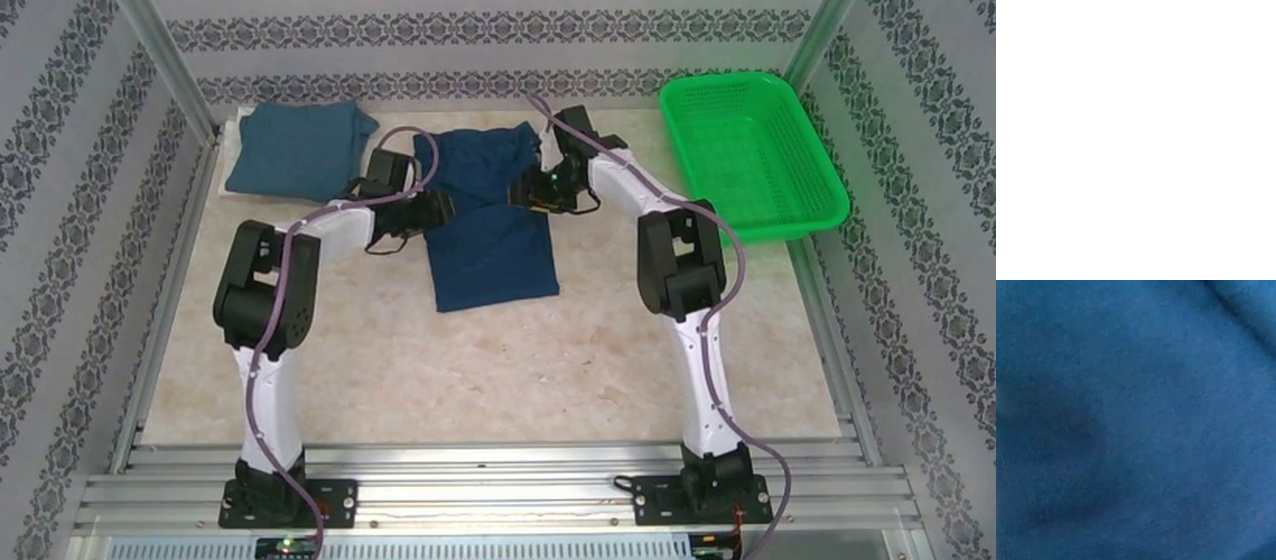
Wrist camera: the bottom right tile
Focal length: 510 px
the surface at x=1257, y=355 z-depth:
134 mm.
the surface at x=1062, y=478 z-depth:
110 mm.
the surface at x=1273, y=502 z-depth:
133 mm.
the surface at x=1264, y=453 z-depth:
133 mm.
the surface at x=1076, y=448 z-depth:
111 mm.
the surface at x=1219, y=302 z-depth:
131 mm.
